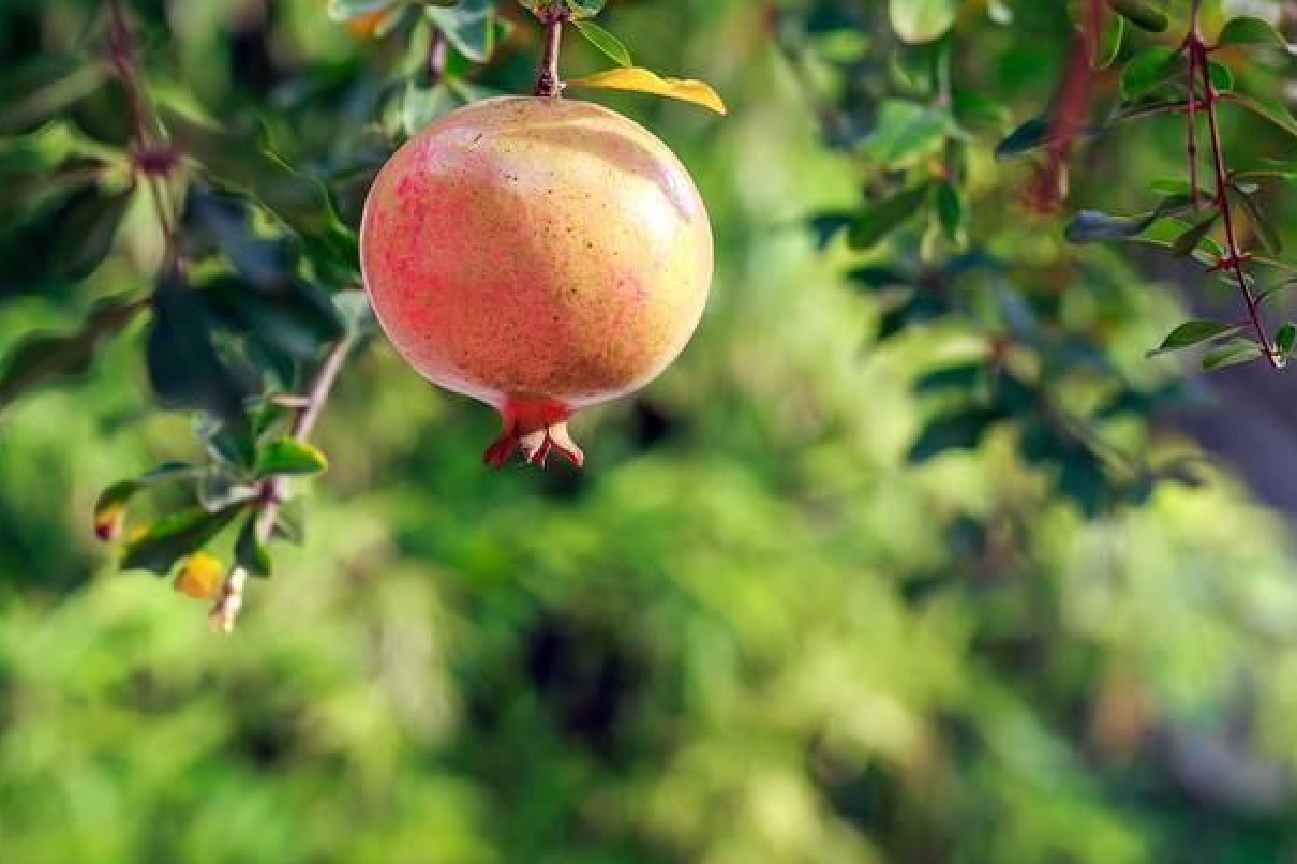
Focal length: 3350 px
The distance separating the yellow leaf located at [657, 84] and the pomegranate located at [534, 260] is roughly 5 centimeters.
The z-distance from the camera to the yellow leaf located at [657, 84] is 83 centimeters.
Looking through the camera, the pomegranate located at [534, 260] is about 83 centimeters away.
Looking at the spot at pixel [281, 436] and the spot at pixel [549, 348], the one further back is the spot at pixel [281, 436].
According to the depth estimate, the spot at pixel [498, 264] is 83 centimeters from the camera.
